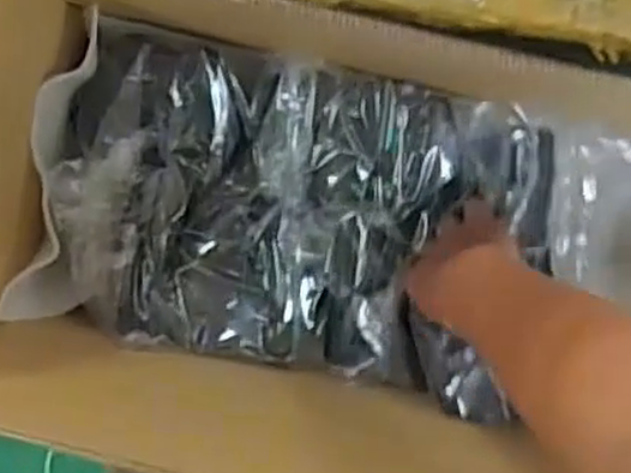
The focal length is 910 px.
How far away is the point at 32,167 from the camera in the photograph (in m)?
0.671

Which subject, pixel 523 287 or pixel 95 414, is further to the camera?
pixel 95 414

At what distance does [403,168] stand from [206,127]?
0.160 meters

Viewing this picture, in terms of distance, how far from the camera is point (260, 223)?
2.423ft

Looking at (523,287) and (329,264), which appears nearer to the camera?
(523,287)

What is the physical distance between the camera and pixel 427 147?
28.80 inches

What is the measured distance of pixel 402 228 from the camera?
74.5 centimetres

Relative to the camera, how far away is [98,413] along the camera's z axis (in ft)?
2.338

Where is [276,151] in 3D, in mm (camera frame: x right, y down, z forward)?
(-31, -67, 720)

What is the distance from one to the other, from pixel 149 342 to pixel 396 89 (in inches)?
10.95

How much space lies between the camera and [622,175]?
752 millimetres

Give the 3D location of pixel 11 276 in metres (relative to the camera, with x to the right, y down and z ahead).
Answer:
(-0.228, 0.030, 0.669)

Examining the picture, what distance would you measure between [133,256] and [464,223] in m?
0.268

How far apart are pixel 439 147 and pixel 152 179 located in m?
0.231

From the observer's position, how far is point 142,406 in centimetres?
73.4

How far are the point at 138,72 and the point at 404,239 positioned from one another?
251 mm

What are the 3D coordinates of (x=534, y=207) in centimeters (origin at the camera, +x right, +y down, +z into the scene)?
(16.8, -2.3, 71.2)

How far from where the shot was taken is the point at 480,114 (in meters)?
0.738

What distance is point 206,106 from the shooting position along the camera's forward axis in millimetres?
714

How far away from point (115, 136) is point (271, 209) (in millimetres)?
139
